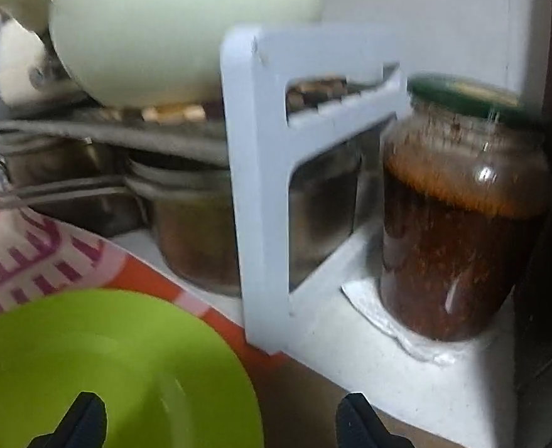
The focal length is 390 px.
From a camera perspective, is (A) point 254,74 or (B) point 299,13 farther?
(B) point 299,13

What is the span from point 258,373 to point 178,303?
3.07 inches

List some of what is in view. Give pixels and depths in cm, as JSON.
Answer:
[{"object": "metal rack", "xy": [152, 124], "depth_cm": 18.2}]

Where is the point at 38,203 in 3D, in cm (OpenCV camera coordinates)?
(-20.3, -2.5, 29.2)

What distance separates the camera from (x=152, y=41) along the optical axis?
0.152m

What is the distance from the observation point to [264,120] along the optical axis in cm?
13.5

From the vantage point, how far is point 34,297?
0.255m

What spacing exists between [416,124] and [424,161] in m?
0.023

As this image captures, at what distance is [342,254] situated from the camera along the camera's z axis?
0.834ft

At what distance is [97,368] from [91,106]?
177 millimetres

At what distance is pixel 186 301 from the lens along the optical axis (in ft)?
0.814

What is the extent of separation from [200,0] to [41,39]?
183 mm

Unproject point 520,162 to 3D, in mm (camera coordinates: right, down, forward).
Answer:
(115, -33, 155)

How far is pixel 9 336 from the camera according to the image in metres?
0.198

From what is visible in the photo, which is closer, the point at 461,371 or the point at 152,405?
the point at 152,405

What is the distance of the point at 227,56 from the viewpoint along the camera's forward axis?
121 millimetres

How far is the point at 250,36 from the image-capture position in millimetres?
120

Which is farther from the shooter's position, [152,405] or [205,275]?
[205,275]
